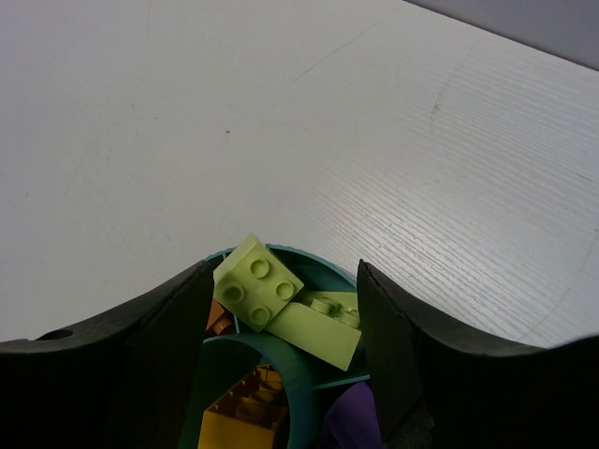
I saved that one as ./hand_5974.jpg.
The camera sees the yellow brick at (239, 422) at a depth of 15.0 cm.
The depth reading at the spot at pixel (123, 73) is 39.3 cm.
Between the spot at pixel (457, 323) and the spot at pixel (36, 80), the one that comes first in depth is the spot at pixel (457, 323).
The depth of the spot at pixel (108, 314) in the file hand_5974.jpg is 9.1 cm.
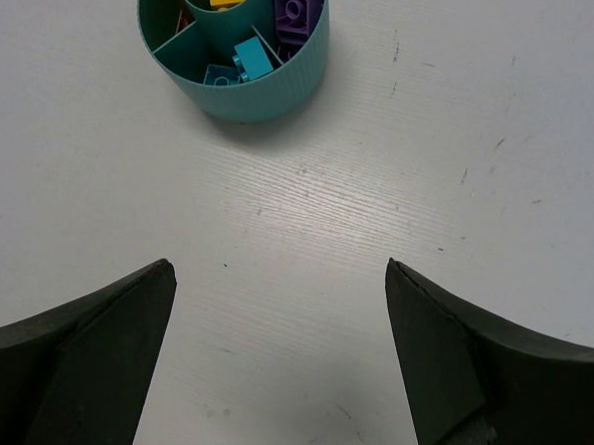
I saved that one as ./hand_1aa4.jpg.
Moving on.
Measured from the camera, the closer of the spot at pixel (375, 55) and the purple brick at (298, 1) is the purple brick at (298, 1).
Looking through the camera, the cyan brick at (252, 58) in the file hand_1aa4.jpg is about 29.0 cm away.
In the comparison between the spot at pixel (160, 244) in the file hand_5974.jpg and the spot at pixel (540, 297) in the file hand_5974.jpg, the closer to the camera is the spot at pixel (540, 297) in the file hand_5974.jpg.
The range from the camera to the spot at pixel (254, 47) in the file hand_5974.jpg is 33.7 cm.
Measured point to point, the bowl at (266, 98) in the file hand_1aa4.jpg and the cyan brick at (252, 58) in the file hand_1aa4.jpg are 3.2 cm apart.
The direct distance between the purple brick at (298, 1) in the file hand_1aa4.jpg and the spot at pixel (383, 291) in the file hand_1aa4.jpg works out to 24.4 cm.
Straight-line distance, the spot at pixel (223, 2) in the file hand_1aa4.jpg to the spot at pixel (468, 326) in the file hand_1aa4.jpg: 27.4 cm.
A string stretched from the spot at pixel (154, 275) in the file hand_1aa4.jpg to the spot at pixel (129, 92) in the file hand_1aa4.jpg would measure 33.9 cm.
